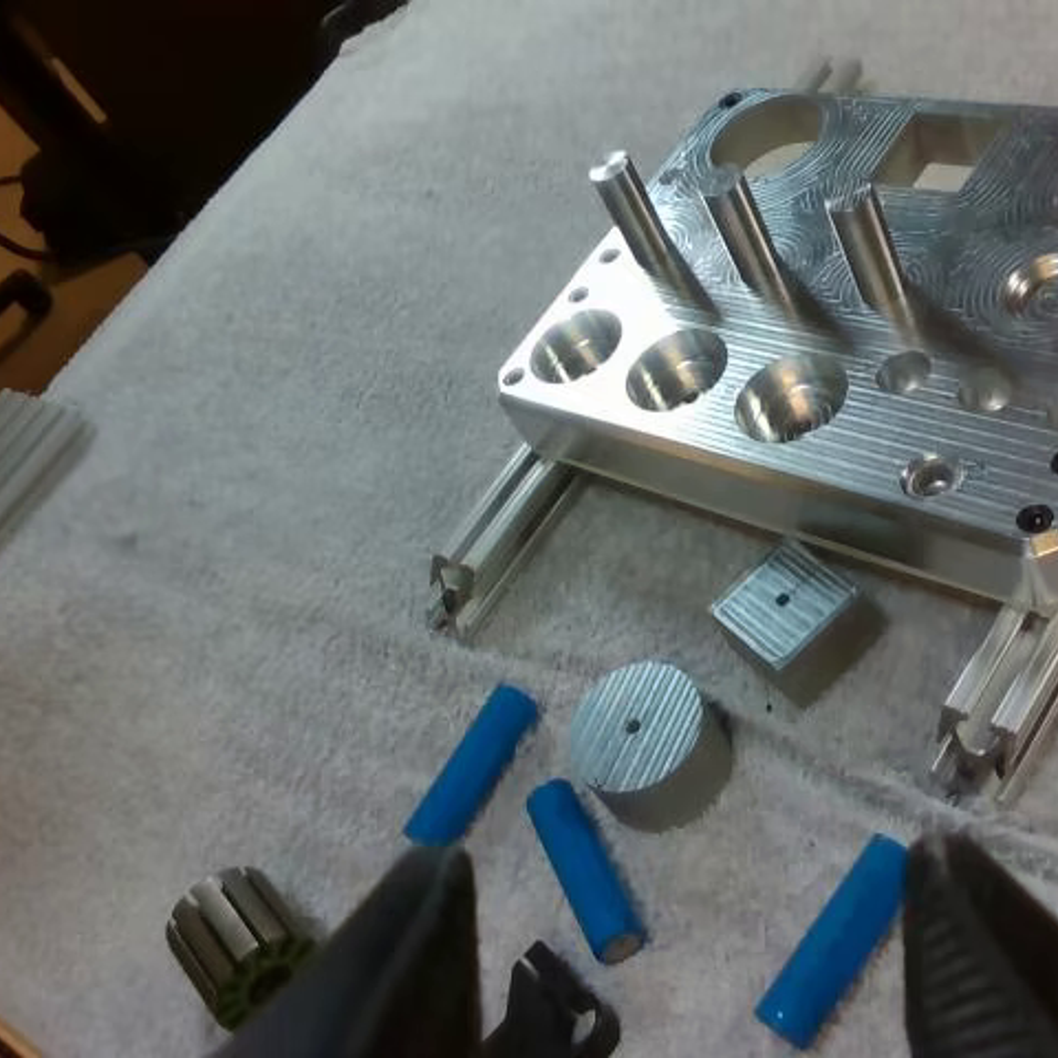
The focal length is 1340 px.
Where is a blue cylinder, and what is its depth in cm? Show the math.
Location: (565, 827)
Edge pixels: (544, 786), (626, 957)
Size in the image = sqrt((626 - 544)**2 + (957 - 786)**2) = 190 px
Actual size ~ 6.5 cm
Depth = focal length * actual size / size in the image = 1340 * 6.5 / 190 = 45.8 cm
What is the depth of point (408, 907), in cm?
9.5
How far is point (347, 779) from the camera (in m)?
0.520
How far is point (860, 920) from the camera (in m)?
0.391
